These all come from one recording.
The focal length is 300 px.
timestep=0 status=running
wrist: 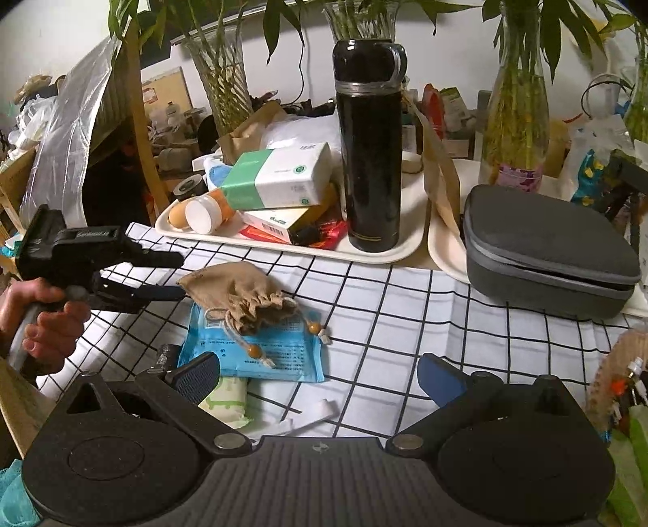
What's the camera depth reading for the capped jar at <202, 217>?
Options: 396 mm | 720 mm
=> 396 mm
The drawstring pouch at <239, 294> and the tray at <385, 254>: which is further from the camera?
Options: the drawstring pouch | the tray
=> the tray
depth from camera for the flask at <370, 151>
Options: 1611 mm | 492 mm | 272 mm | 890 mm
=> 272 mm
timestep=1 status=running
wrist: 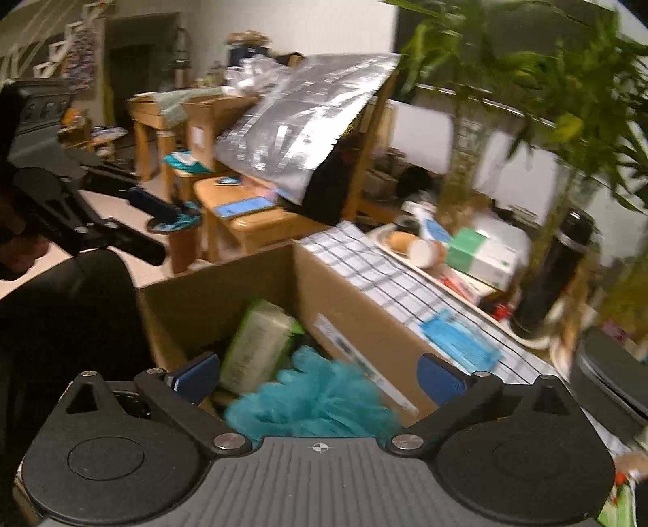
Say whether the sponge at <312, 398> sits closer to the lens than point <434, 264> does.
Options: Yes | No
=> Yes
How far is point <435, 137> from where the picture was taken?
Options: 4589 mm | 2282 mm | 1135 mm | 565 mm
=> 1135 mm
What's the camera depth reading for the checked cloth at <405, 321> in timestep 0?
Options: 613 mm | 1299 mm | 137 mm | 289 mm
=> 289 mm
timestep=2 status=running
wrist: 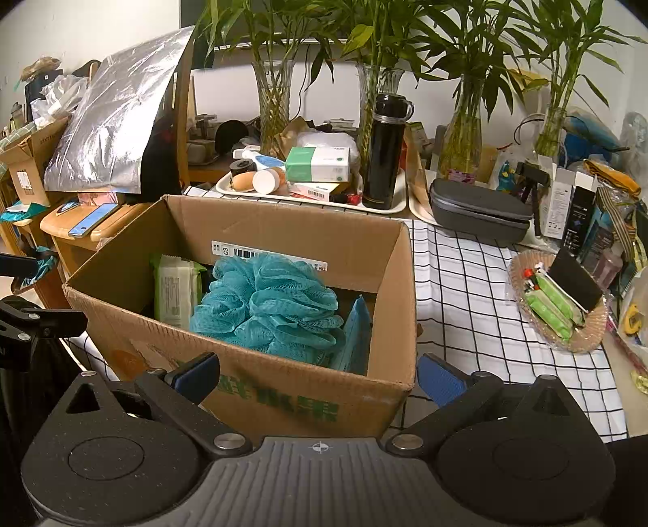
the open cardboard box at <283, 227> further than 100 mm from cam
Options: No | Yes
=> Yes
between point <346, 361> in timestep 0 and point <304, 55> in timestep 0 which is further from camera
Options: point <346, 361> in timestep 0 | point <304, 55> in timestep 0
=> point <304, 55> in timestep 0
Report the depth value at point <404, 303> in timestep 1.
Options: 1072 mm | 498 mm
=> 498 mm
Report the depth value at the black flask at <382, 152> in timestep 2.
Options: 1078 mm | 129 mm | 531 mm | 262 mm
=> 531 mm
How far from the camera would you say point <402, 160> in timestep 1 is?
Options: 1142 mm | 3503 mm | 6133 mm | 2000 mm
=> 1142 mm
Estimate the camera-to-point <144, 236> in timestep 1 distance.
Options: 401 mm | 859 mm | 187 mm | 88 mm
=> 187 mm
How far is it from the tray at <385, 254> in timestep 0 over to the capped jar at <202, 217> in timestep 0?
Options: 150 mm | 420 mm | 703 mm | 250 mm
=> 250 mm
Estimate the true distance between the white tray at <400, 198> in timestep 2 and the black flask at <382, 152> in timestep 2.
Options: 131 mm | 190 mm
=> 131 mm
